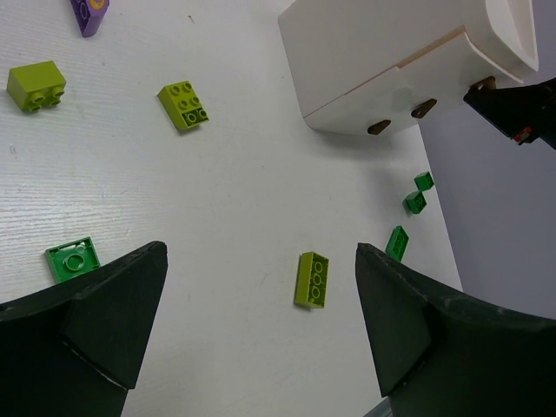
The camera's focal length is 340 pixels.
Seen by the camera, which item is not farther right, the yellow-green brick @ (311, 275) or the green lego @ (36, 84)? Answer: The green lego.
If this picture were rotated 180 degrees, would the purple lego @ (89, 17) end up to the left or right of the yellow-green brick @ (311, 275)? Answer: Right.
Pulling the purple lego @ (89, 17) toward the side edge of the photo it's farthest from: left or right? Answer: Right.
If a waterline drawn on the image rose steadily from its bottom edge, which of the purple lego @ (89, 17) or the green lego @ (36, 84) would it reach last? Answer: The purple lego.
